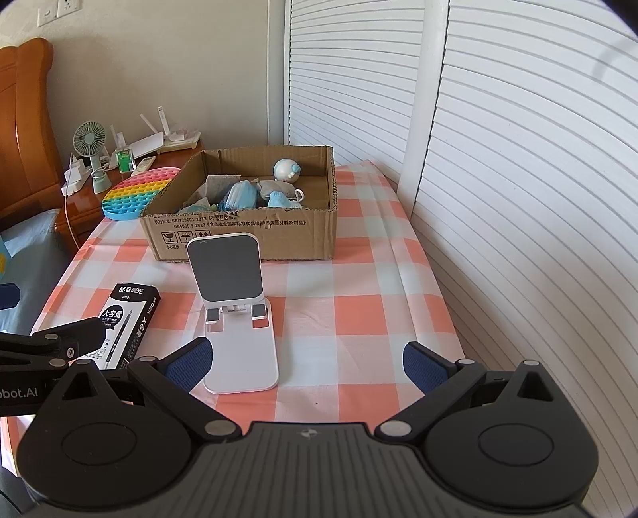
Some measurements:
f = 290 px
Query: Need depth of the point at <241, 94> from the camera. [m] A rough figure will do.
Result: 0.95 metres, roughly.
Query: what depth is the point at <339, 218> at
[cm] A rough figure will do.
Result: The depth is 46 centimetres.
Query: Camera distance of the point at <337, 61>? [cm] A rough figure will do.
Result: Depth: 62 centimetres.
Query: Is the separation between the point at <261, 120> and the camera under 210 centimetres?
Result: Yes
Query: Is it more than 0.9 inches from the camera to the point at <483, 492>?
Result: Yes
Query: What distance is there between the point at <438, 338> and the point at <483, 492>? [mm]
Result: It's about 287 millimetres.
